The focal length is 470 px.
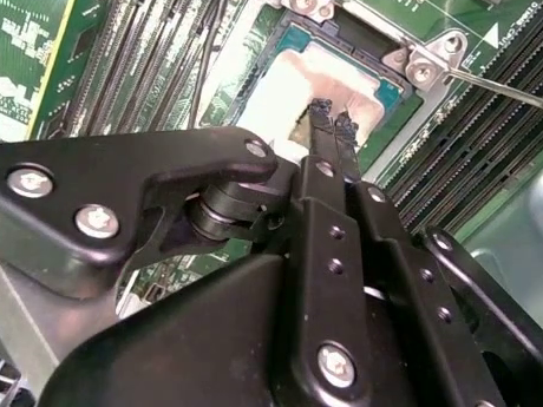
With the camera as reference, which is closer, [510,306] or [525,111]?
[510,306]

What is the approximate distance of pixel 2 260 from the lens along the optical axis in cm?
7.0

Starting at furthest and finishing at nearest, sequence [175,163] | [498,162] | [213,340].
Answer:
[498,162]
[175,163]
[213,340]

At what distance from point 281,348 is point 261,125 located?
111 mm

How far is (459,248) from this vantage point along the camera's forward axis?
0.392ft

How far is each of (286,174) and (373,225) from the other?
2.6 centimetres

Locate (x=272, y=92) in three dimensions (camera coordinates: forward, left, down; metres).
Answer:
(0.158, 0.000, -0.038)

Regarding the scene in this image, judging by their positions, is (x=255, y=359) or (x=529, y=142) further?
(x=529, y=142)

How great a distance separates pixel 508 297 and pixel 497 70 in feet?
0.27

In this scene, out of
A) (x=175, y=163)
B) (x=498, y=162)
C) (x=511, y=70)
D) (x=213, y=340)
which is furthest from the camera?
(x=498, y=162)

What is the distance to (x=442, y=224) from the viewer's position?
195 mm

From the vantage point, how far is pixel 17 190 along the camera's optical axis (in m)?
0.07

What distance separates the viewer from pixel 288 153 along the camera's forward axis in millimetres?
141

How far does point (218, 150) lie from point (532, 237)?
0.433 feet

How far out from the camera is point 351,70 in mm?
152

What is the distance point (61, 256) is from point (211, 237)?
0.157 ft

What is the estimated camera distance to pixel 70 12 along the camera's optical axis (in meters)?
0.12

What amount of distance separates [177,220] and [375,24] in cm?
8.9

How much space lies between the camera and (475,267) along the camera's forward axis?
11.4cm

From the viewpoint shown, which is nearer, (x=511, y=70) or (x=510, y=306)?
(x=510, y=306)

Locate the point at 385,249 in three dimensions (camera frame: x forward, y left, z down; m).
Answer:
(0.101, -0.025, 0.010)

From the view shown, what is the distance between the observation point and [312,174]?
0.12 m

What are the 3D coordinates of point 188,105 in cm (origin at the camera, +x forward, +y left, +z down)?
(17.0, 3.0, -3.6)
